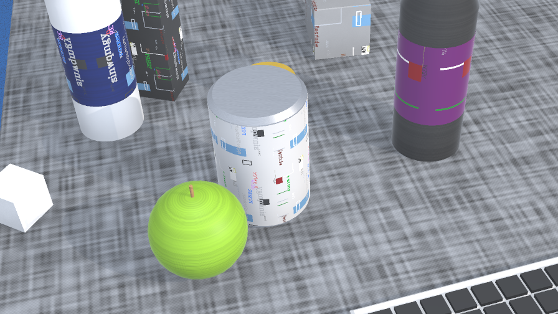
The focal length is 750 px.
Looking through the camera, the box at column 338, row 27 is about 0.752 m away.
The estimated depth of the can at column 262, row 141 from the camera is 0.536 m.
Seen from the camera, the surface at column 454, row 83 lies at a depth of 0.597 m.
